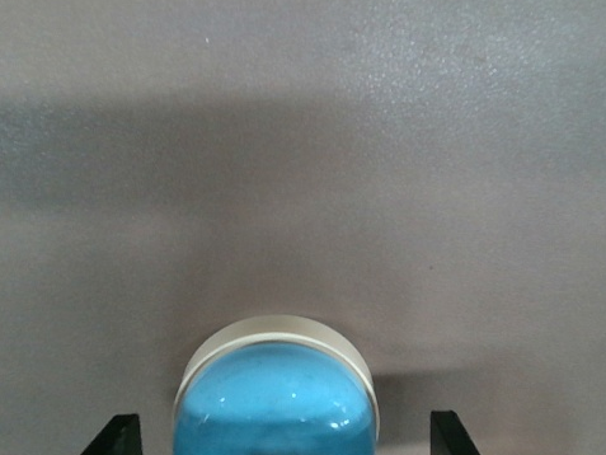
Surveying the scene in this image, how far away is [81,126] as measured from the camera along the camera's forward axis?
139mm

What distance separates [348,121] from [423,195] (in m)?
0.031

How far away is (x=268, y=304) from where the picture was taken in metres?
0.152

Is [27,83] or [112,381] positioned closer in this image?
[27,83]

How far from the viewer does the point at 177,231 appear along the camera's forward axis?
0.146 metres

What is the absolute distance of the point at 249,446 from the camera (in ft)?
0.403

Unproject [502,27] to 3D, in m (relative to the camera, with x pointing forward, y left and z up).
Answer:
(0.134, -0.055, 0.055)

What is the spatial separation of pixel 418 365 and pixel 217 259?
73 mm

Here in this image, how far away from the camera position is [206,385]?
13.2 cm

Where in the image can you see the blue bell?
(275, 426)

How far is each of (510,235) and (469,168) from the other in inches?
0.98

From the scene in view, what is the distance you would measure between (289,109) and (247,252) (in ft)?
0.142

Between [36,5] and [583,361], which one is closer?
[36,5]

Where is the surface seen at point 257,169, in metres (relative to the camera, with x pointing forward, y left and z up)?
(0.142, 0.013, 0.016)

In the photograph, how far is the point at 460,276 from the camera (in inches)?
5.93

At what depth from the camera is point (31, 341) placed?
0.502 ft

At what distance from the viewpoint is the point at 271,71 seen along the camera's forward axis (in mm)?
136
